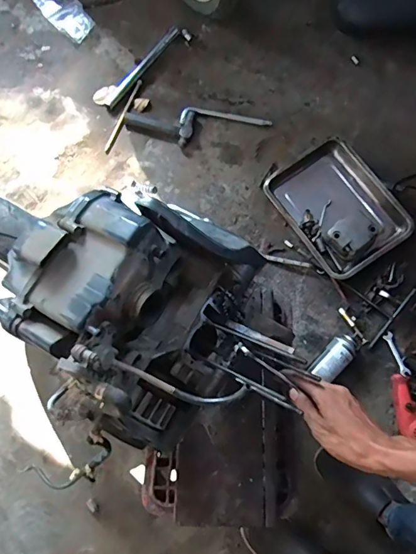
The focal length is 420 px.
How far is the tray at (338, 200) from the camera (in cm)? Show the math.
Edge pixels: (302, 155), (379, 257)
Real size ~ 35.5 cm
Apparent size = sqrt((379 - 302)**2 + (257 - 155)**2) = 128 px
Distance from the camera = focal length * real size / apparent size = 420 * 35.5 / 128 = 116.5 cm
